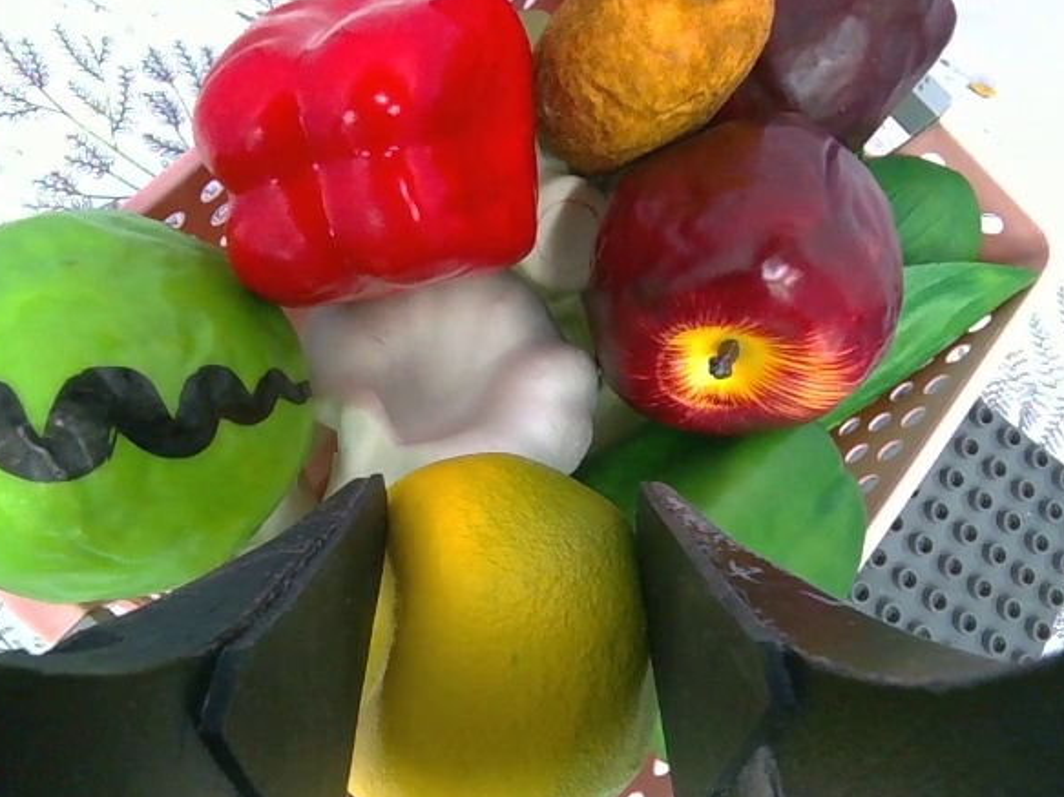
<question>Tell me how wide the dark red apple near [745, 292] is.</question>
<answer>around 7 cm</answer>
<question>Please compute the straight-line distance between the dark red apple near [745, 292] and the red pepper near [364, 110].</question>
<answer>around 9 cm</answer>
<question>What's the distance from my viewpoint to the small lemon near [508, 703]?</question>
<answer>around 11 cm</answer>
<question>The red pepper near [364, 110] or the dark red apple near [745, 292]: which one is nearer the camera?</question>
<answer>the red pepper</answer>
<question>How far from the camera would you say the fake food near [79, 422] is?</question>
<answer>around 13 cm</answer>
